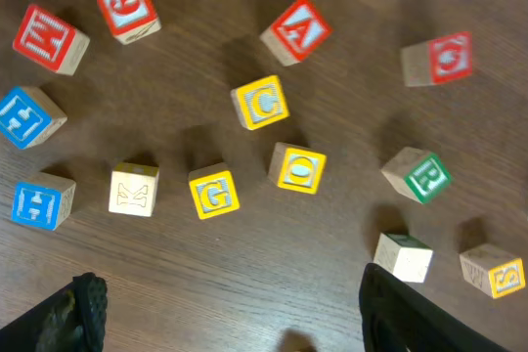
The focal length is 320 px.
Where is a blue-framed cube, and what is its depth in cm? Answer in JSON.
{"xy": [27, 117], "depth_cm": 20.6}
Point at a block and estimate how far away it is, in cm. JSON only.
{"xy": [49, 42], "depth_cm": 19.7}
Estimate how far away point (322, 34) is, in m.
0.21
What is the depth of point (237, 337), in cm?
29.6
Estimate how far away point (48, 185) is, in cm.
22.5
